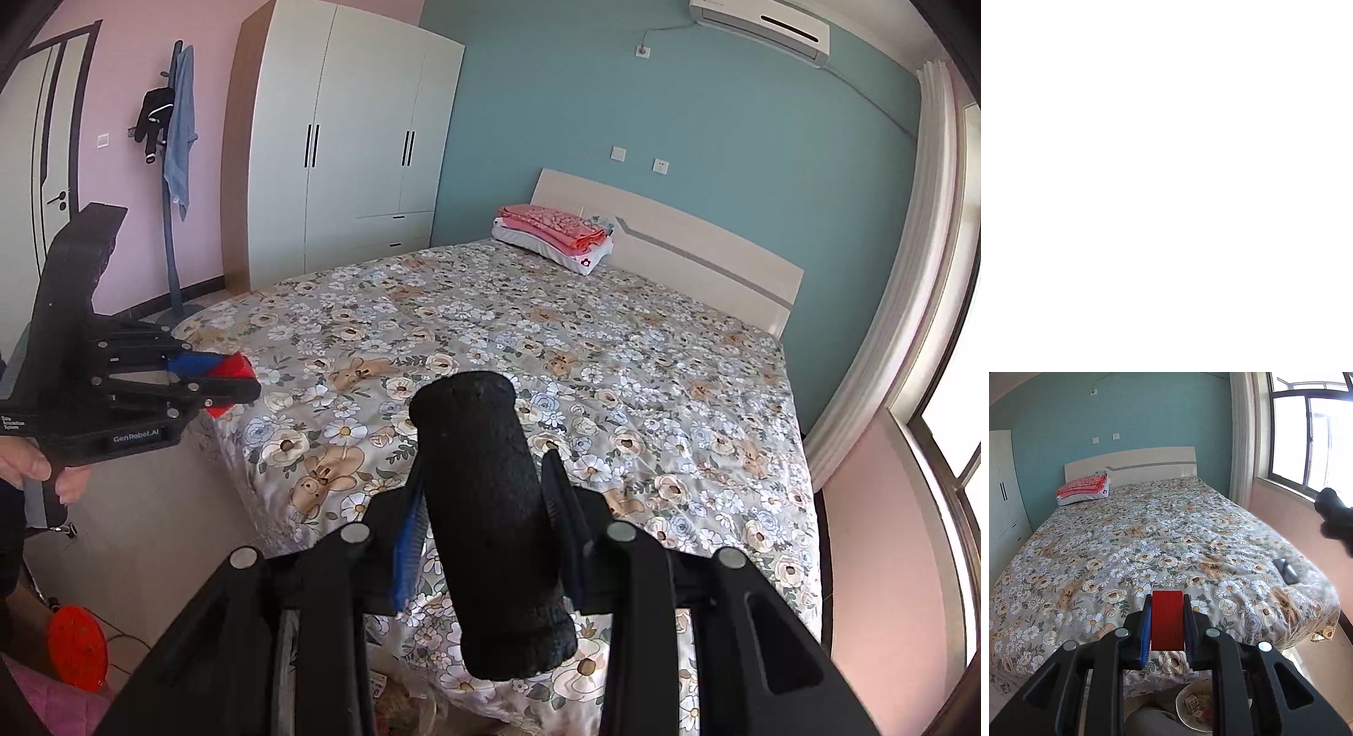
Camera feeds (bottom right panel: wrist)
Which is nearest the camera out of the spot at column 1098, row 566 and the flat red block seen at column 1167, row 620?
the flat red block seen at column 1167, row 620
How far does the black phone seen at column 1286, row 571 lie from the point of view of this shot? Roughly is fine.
65 cm
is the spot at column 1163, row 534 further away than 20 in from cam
yes
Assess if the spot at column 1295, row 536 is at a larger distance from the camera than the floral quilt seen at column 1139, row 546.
yes
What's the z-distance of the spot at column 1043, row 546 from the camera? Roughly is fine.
95 cm
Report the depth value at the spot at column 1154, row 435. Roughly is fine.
184 cm
